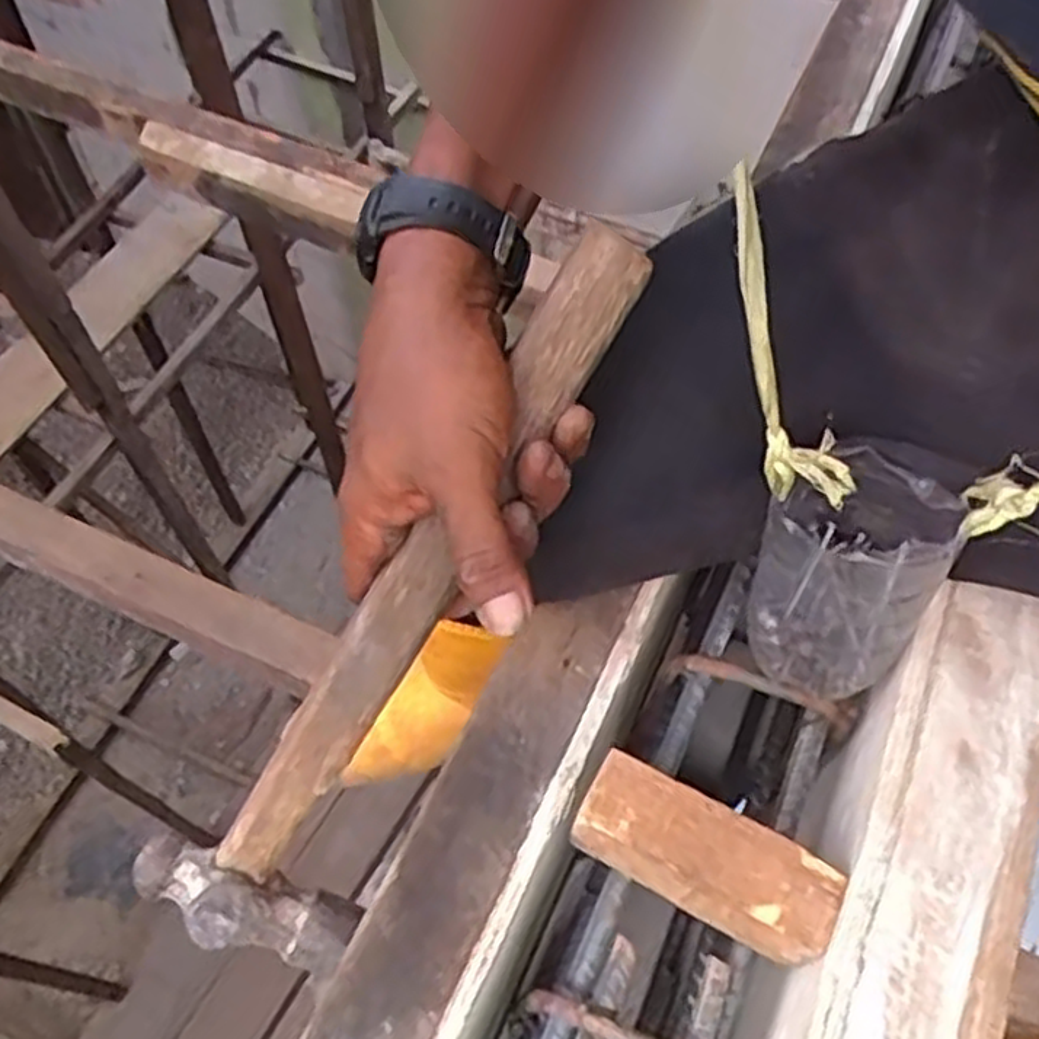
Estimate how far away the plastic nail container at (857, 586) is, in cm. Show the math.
Opposite edges: (905, 443), (813, 694)
Real size parallel to the image plane ~ 11.2 cm
Size in the image = sqrt((905 - 813)**2 + (694 - 443)**2) = 267 px
Focal length ~ 960 px
Depth = focal length * real size / size in the image = 960 * 11.2 / 267 = 40.3 cm
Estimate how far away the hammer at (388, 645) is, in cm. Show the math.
Opposite edges: (649, 267), (181, 915)
Real size parallel to the image plane ~ 31.1 cm
Size in the image = sqrt((649 - 181)**2 + (915 - 267)**2) = 799 px
Depth = focal length * real size / size in the image = 960 * 31.1 / 799 = 37.4 cm
